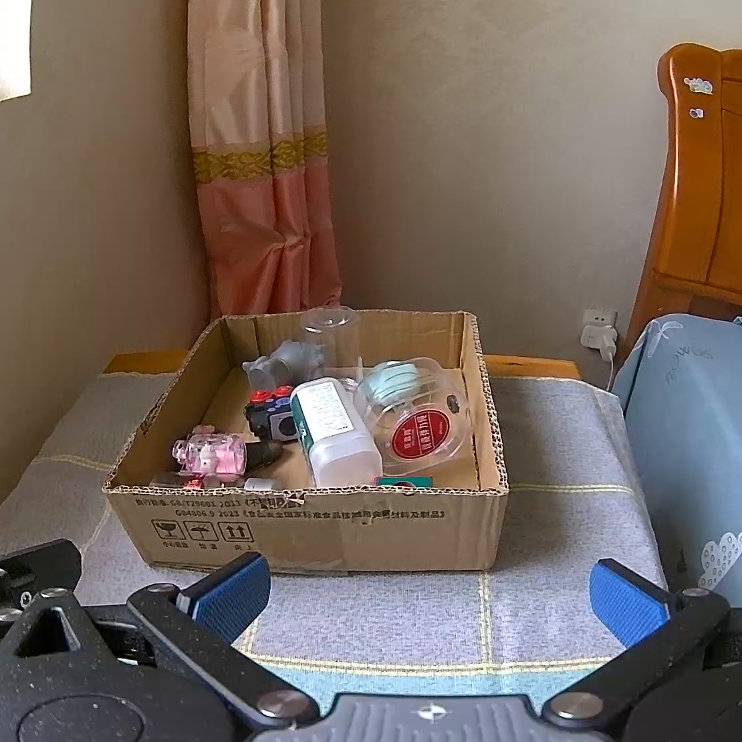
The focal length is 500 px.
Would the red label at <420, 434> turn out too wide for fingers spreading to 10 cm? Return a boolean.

false

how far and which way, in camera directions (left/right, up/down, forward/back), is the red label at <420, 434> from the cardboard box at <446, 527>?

1.7 cm left, 5.6 cm up, 5.9 cm forward

